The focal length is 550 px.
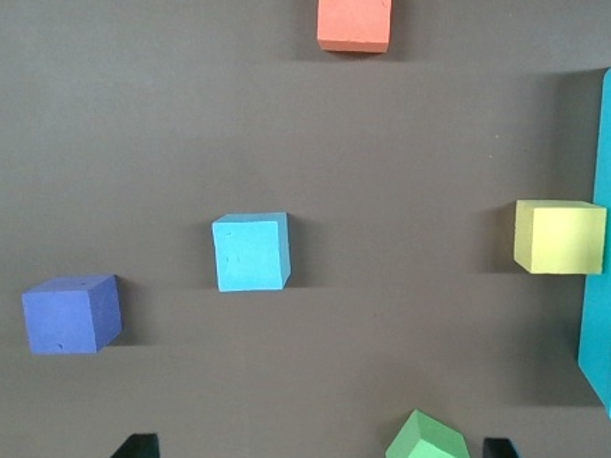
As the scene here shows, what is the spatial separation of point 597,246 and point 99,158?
47.0 centimetres

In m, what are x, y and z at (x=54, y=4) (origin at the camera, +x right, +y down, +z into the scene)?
(-0.228, -0.205, 0.534)

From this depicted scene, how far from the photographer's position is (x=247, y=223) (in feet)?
1.612

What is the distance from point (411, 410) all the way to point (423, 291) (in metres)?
0.131

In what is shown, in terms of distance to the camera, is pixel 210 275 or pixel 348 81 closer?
pixel 348 81

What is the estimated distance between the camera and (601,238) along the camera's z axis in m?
0.455

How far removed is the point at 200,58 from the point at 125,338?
0.954 ft

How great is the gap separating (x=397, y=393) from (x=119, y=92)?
40.4cm

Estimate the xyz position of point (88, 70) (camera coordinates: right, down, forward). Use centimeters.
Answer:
(-20.1, -14.8, 54.0)

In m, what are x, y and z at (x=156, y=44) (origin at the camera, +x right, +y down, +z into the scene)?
(-0.136, -0.170, 0.529)

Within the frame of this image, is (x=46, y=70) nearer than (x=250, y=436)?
Yes

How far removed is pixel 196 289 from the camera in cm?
56.7

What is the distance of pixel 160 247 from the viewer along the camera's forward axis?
56.3cm

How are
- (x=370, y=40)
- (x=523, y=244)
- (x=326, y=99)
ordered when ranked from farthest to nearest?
1. (x=326, y=99)
2. (x=523, y=244)
3. (x=370, y=40)

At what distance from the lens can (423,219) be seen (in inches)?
20.84

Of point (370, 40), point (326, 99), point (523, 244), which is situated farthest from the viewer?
point (326, 99)

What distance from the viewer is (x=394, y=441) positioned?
0.569 meters

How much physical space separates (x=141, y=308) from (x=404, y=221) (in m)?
0.282

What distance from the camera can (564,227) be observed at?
17.96 inches

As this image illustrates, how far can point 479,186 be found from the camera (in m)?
0.518

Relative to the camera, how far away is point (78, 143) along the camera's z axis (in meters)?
0.554

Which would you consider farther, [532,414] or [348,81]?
[532,414]

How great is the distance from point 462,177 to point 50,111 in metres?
0.399
